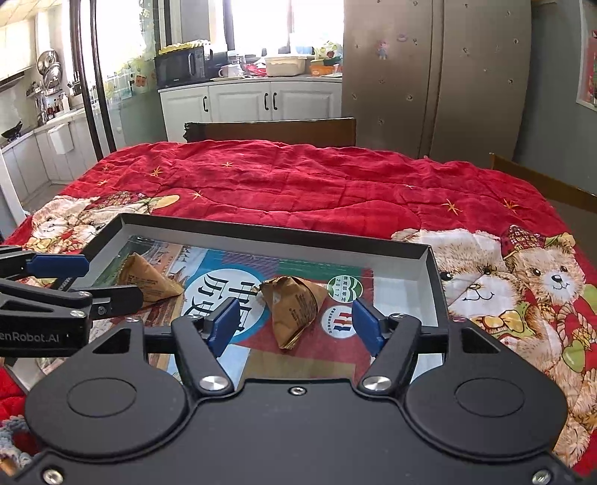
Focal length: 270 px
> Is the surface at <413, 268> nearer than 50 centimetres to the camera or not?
yes
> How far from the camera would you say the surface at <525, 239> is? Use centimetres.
26.7 centimetres
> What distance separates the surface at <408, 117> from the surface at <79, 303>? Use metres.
1.308 metres
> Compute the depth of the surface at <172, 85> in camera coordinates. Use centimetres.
168.1 centimetres
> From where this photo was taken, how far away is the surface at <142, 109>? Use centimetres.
174.5 centimetres
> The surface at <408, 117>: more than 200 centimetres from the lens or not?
no
